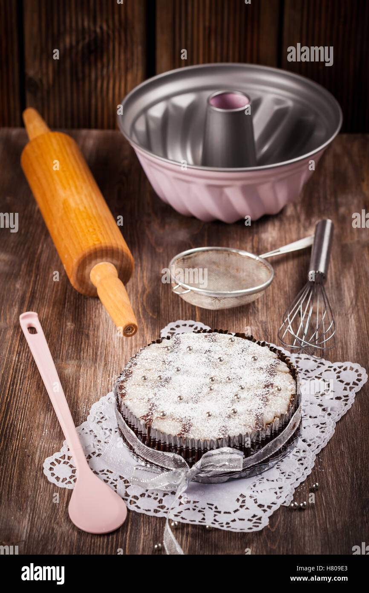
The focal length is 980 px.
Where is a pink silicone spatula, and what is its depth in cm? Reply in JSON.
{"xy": [88, 486], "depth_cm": 79.2}
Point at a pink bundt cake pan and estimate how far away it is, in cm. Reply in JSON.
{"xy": [272, 127], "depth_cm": 116.5}
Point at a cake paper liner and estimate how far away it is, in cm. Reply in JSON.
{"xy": [208, 445], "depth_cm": 78.2}
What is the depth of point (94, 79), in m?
1.298
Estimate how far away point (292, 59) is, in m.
1.268
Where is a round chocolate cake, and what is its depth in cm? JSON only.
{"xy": [206, 393], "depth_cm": 82.0}
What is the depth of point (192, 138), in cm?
117.6
